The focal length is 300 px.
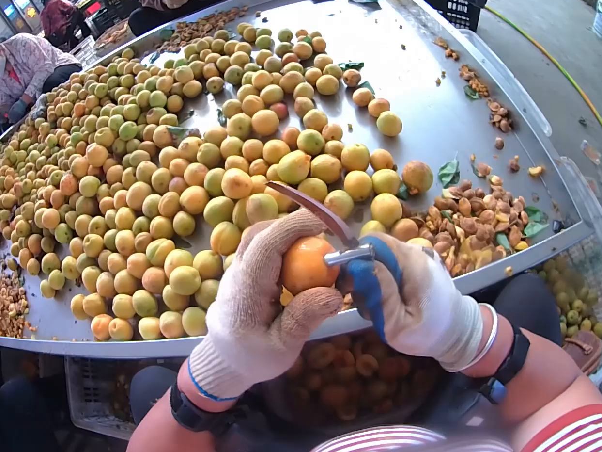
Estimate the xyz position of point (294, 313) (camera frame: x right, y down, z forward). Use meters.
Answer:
(-0.004, 0.058, 0.191)

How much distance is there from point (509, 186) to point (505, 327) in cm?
31.4

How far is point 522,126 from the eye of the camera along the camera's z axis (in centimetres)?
40.9

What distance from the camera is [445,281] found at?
19.4cm

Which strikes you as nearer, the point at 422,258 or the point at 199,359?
the point at 422,258

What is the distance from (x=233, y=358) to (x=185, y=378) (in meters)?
0.070

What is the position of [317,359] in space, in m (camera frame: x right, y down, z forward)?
(0.033, 0.257, 0.532)

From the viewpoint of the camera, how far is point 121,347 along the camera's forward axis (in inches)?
14.31

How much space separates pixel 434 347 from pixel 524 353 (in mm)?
106

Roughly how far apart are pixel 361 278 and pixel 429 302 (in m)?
0.052

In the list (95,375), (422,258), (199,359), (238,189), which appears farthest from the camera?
(95,375)

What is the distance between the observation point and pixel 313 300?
0.184 meters

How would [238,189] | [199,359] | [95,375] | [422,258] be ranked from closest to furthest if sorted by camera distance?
1. [422,258]
2. [199,359]
3. [238,189]
4. [95,375]

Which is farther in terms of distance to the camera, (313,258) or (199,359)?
(199,359)

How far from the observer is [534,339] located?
0.648 feet

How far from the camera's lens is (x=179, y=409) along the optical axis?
215mm

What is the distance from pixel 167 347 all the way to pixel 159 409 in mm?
128

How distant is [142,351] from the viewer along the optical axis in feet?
1.179

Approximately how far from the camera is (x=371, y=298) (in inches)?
7.31

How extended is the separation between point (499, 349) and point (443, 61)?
0.625 metres

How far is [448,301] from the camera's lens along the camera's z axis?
0.628 feet

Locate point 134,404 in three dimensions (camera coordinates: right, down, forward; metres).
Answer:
(-0.220, 0.247, 0.302)

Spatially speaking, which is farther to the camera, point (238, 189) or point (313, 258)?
point (238, 189)
